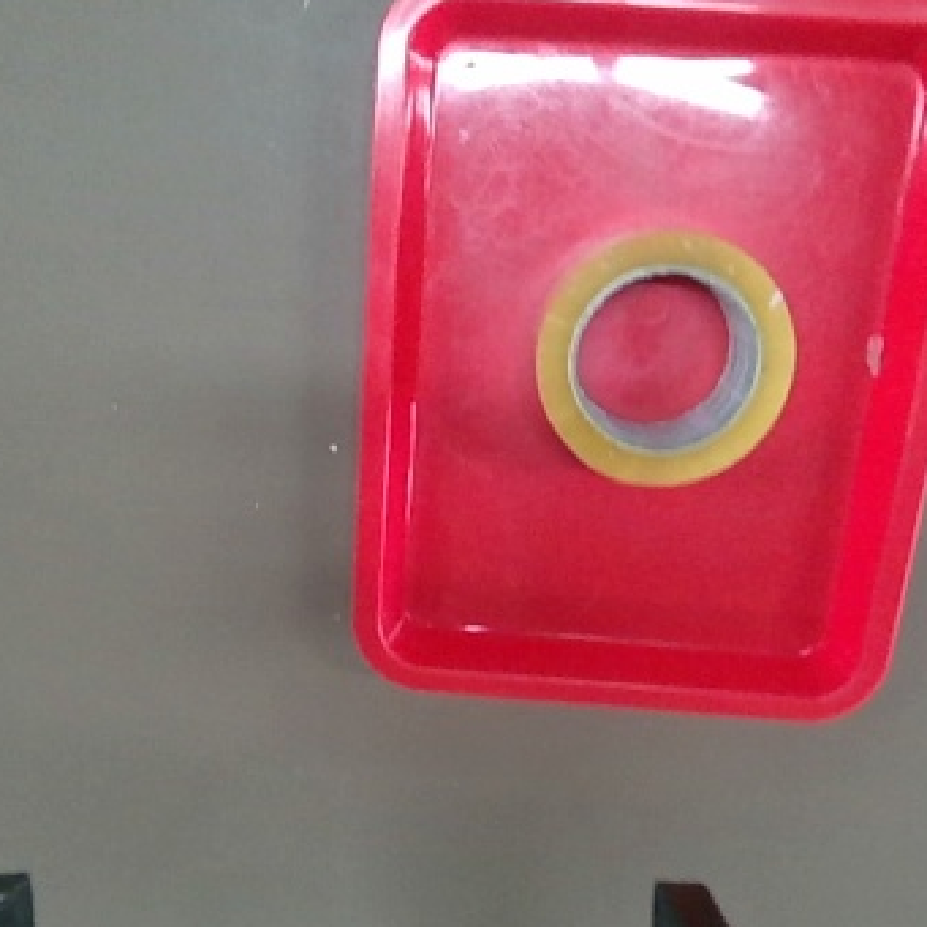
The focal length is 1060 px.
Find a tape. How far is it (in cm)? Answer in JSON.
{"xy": [648, 452], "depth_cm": 46.8}
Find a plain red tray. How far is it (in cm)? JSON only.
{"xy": [564, 110], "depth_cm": 47.3}
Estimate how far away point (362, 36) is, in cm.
47.0
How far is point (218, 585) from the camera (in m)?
0.553
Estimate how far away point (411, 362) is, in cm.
50.5
